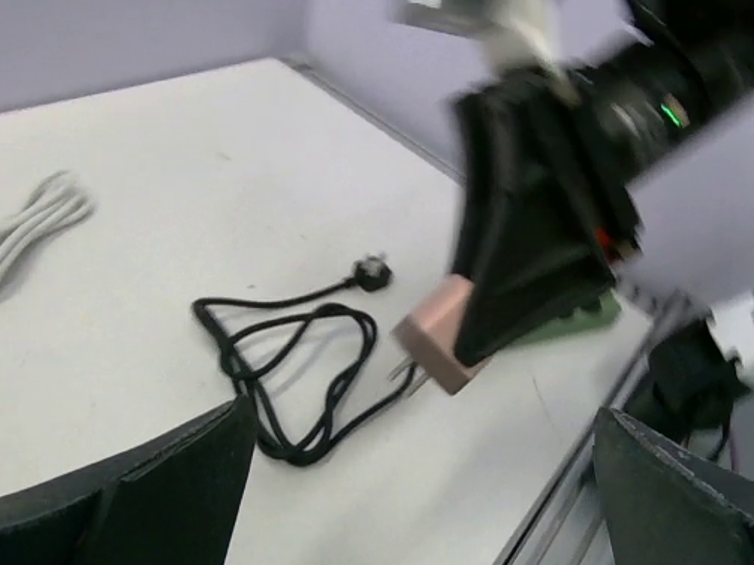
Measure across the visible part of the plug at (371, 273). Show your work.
True size ≈ 3.8 cm
Edges: (362, 258), (381, 289)
Size in the image = sqrt((381 - 362)^2 + (289 - 258)^2) = 36 px
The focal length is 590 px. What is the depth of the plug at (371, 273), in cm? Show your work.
Distance = focal length * true size / size in the image = 590 * 3.8 / 36 = 62.3 cm
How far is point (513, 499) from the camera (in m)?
0.52
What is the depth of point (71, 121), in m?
0.65
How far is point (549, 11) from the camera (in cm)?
23.6
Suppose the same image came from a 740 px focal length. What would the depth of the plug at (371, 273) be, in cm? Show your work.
Distance = focal length * true size / size in the image = 740 * 3.8 / 36 = 78.1 cm
